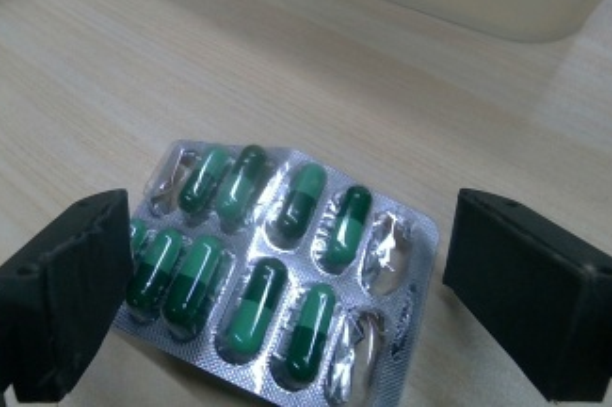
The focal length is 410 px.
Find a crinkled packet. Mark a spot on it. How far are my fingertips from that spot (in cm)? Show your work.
Where the fingertips would meet: pixel (285, 204), depth: about 11.2 cm
Crinkled packet: pixel (277, 289), depth: about 9.9 cm
Ahead = object depth - fingertip depth = 9.9 - 11.2 = -1.3 cm
Right of the fingertips: about -0.3 cm
Down from the fingertips: about 2.0 cm
Distance = sqrt(ahead^2 + right^2 + down^2) = sqrt((-1.3)^2 + (-0.3)^2 + 2.0^2) = 2.4 cm
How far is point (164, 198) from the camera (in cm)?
11.8
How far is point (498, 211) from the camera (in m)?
0.076
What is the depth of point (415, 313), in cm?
10.0
